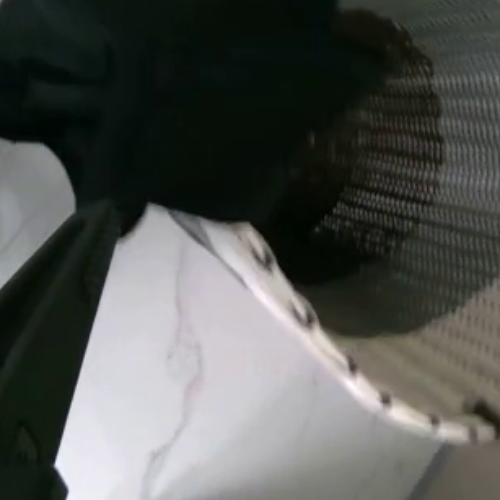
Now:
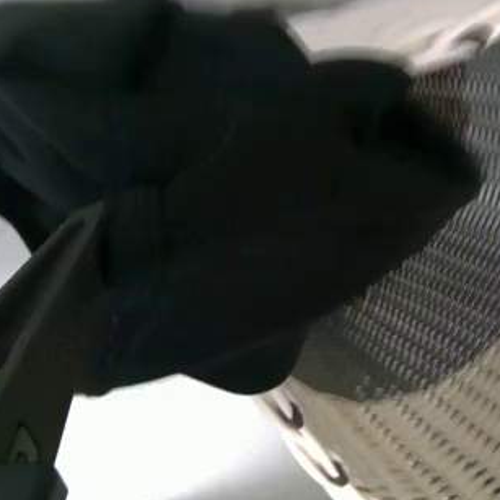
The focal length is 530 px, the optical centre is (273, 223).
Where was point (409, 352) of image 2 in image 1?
[396, 310]
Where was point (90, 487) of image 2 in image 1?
[109, 480]
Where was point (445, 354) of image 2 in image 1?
[429, 309]
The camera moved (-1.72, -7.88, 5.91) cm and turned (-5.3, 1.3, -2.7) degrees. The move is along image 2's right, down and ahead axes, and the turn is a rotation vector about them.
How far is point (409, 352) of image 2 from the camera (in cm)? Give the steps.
In image 1: (396, 310)
Lens distortion: small
Without the rotation = (396, 310) rotated by (5.3, -1.3, 2.7) degrees = (379, 265)
Parallax in y = 265 - 352 = -87 px
Pixels from centre = 265 - 223 = 42 px
Depth = (focal length * move down - pixels from centre * move ahead) / parallax = (530 * (-7.88) - 42 * 5.91) / (-87) = (-4176.4 - 248.22) / (-87) = -4424.62 / (-87) = 50.9 cm
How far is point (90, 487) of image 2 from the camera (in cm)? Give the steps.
In image 1: (109, 480)
Lens distortion: small
Without the rotation = (109, 480) rotated by (5.3, -1.3, 2.7) degrees = (92, 416)
Parallax in y = 416 - 487 = -71 px
Pixels from centre = 416 - 223 = 193 px
Depth = (focal length * move down - pixels from centre * move ahead) / parallax = (530 * (-7.88) - 193 * 5.91) / (-71) = (-4176.4 - 1140.63) / (-71) = -5317.03 / (-71) = 74.9 cm
